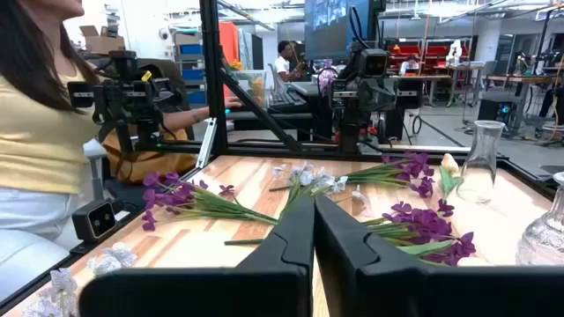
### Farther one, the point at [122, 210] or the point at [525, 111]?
the point at [525, 111]

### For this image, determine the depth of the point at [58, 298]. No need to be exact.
approx. 320mm

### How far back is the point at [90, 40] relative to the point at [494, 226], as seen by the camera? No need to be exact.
approx. 2710mm

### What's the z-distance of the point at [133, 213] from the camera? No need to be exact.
approx. 502mm

